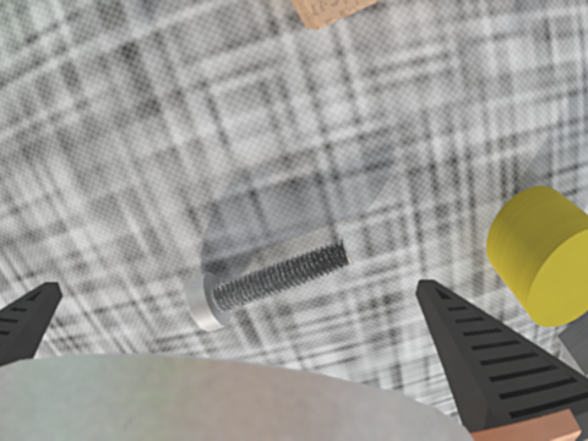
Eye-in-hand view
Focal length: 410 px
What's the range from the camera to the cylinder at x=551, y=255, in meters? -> About 0.105 m
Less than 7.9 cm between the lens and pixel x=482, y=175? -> No
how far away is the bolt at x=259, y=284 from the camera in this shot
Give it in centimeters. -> About 12.5 cm
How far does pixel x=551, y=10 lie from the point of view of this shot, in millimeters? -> About 101 mm
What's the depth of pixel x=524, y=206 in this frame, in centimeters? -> About 12.4 cm
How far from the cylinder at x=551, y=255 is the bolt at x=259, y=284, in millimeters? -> About 90 mm
